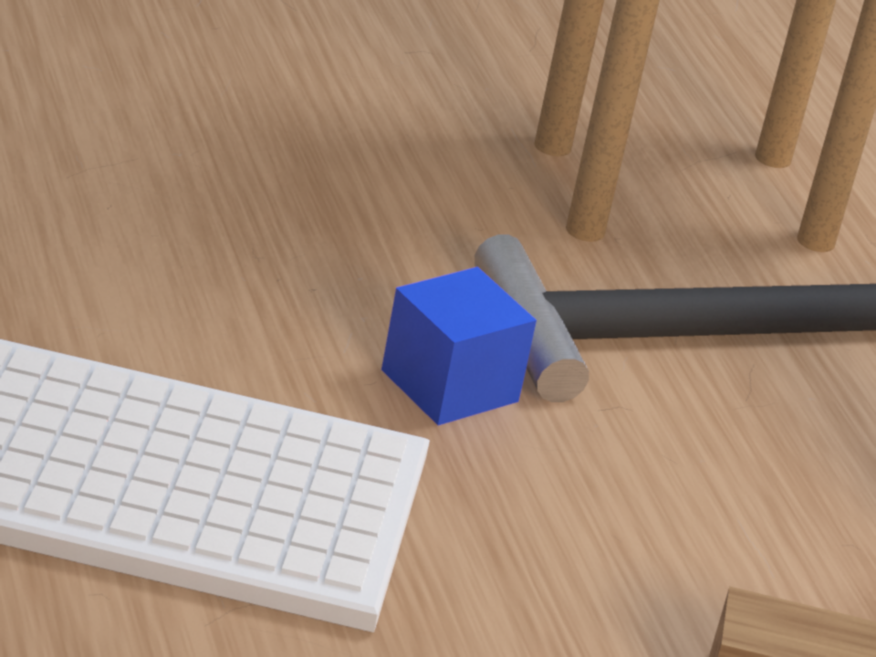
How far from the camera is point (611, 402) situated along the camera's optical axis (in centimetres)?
125.8

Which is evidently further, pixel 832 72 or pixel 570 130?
pixel 832 72

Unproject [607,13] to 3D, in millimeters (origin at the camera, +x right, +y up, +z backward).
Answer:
(107, 199, -1611)

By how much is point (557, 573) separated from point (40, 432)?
0.787ft

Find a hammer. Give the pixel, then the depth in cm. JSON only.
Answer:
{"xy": [658, 313], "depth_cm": 129.5}

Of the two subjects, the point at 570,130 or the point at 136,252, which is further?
the point at 570,130

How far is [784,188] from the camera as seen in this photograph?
1463 mm

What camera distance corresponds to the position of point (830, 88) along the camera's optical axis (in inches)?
62.04

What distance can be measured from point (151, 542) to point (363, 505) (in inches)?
3.95

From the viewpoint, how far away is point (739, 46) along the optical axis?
1.60 meters

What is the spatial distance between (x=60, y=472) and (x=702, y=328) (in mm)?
361

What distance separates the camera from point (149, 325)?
1.25m

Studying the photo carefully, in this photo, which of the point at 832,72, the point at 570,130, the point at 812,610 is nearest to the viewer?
the point at 812,610

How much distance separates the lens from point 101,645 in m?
1.05

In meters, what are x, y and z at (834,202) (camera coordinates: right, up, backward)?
(0.217, 0.069, -1.392)

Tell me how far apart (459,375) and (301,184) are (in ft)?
0.71

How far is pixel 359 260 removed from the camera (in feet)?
4.36

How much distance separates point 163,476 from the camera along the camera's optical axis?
112.6cm
